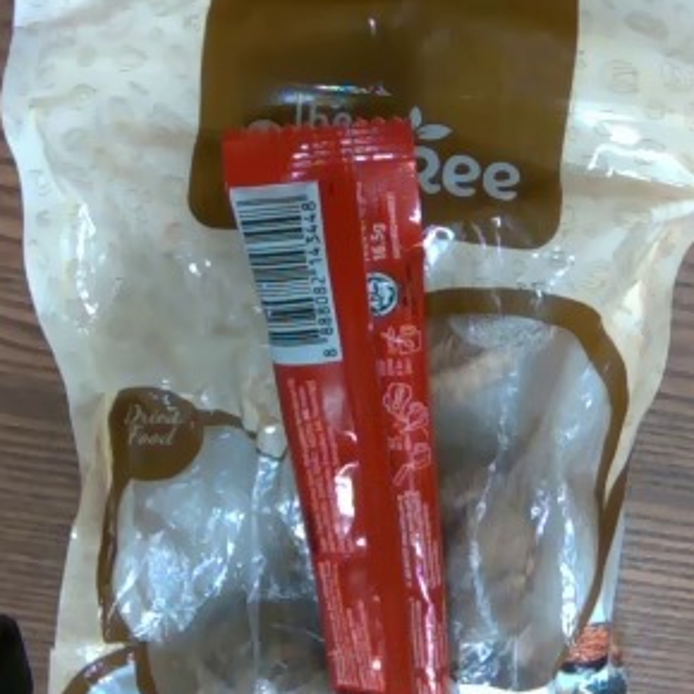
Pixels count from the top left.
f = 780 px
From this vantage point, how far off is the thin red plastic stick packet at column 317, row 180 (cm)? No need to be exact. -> 13 cm
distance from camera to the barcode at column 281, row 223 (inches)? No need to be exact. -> 5 in
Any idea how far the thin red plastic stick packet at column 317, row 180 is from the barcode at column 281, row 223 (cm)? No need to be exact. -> 1 cm
